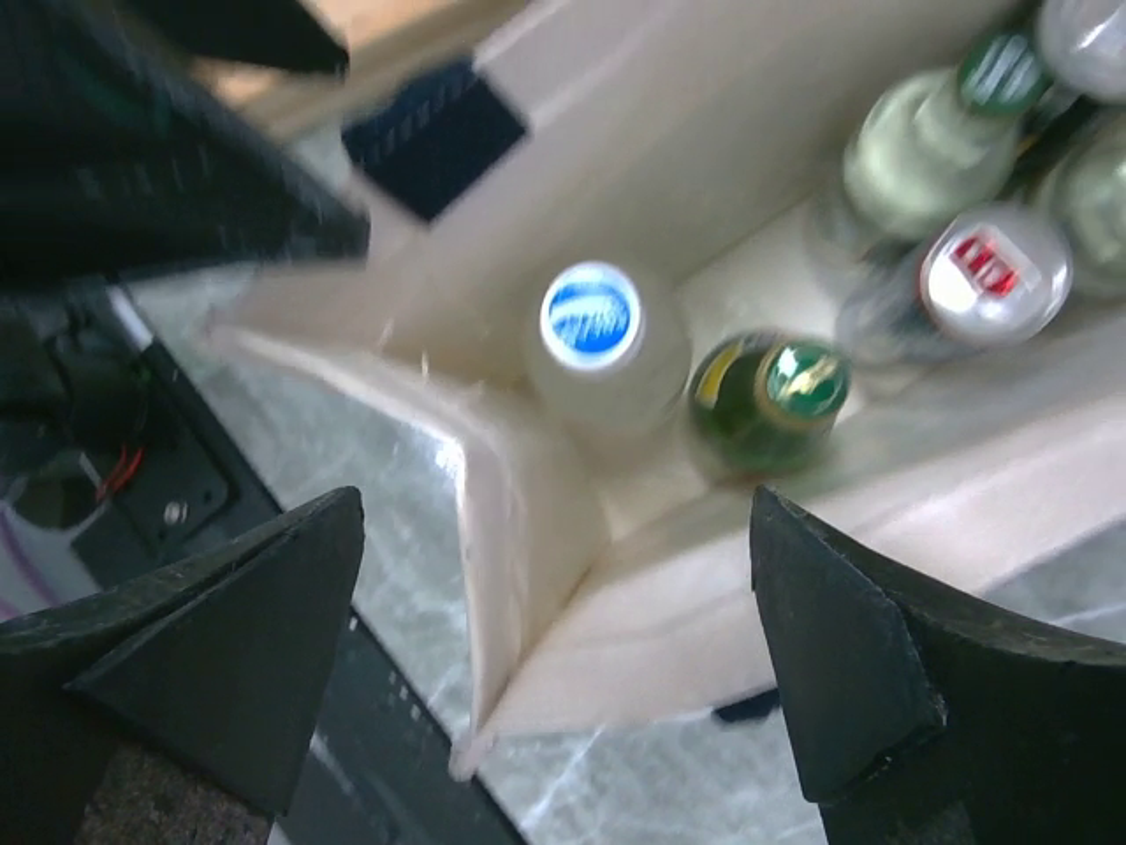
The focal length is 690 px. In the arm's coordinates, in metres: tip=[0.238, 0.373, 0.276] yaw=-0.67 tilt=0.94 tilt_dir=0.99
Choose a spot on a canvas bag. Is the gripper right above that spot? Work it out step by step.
Canvas bag: at (687, 122)
Spot straight below the gripper: (630, 477)
Error right in the picture ≈ 0.032 m
Error up in the picture ≈ 0.124 m
Picture right, in the arm's axes = (cos(yaw), sin(yaw)) = (cos(-0.67), sin(-0.67)) = (0.784, -0.621)
Picture up, in the arm's axes = (-sin(yaw), cos(yaw)) = (0.621, 0.784)
Move = error right * picture right + error up * picture up = 0.032 * (0.784, -0.621) + 0.124 * (0.621, 0.784) = (0.102, 0.077) m
Goal = tip + move = (0.238, 0.373) + (0.102, 0.077) = (0.340, 0.450) m
Length of the move = sqrt(0.102^2 + 0.077^2) = 0.128 m
Lined up (within 0.02 m)? 0.128 >= 0.02, so no
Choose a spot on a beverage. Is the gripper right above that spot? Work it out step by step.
Beverage: at (607, 351)
Spot straight below the gripper: (630, 477)
Error right in the picture ≈ 0.007 m, ignoring height (the point only appears left of the landing spot because of the viewpoint)
Error up in the picture ≈ 0.041 m
Picture right, in the arm's axes = (cos(yaw), sin(yaw)) = (cos(-0.67), sin(-0.67)) = (0.784, -0.621)
Picture up, in the arm's axes = (-sin(yaw), cos(yaw)) = (0.621, 0.784)
Move = error right * picture right + error up * picture up = 0.007 * (0.784, -0.621) + 0.041 * (0.621, 0.784) = (0.031, 0.028) m
Goal = tip + move = (0.238, 0.373) + (0.031, 0.028) = (0.269, 0.401) m
Length of the move = sqrt(0.031^2 + 0.028^2) = 0.042 m
Lined up (within 0.02 m)? 0.042 >= 0.02, so no
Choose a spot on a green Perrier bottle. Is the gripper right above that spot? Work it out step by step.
Green Perrier bottle: at (767, 395)
Spot straight below the gripper: (630, 477)
Error right in the picture ≈ 0.055 m
Error up in the picture ≈ 0.030 m
Picture right, in the arm's axes = (cos(yaw), sin(yaw)) = (cos(-0.67), sin(-0.67)) = (0.784, -0.621)
Picture up, in the arm's axes = (-sin(yaw), cos(yaw)) = (0.621, 0.784)
Move = error right * picture right + error up * picture up = 0.055 * (0.784, -0.621) + 0.030 * (0.621, 0.784) = (0.062, -0.011) m
Goal = tip + move = (0.238, 0.373) + (0.062, -0.011) = (0.300, 0.362) m
Length of the move = sqrt(0.062^2 + (-0.011)^2) = 0.063 m
Lined up (within 0.02 m)? 0.063 >= 0.02, so no
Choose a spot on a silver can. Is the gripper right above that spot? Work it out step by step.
Silver can: at (987, 282)
Spot straight below the gripper: (630, 477)
Error right in the picture ≈ 0.144 m
Error up in the picture ≈ 0.076 m
Picture right, in the arm's axes = (cos(yaw), sin(yaw)) = (cos(-0.67), sin(-0.67)) = (0.784, -0.621)
Picture up, in the arm's axes = (-sin(yaw), cos(yaw)) = (0.621, 0.784)
Move = error right * picture right + error up * picture up = 0.144 * (0.784, -0.621) + 0.076 * (0.621, 0.784) = (0.160, -0.030) m
Goal = tip + move = (0.238, 0.373) + (0.160, -0.030) = (0.398, 0.343) m
Length of the move = sqrt(0.160^2 + (-0.030)^2) = 0.163 m
Lined up (within 0.02 m)? 0.163 >= 0.02, so no
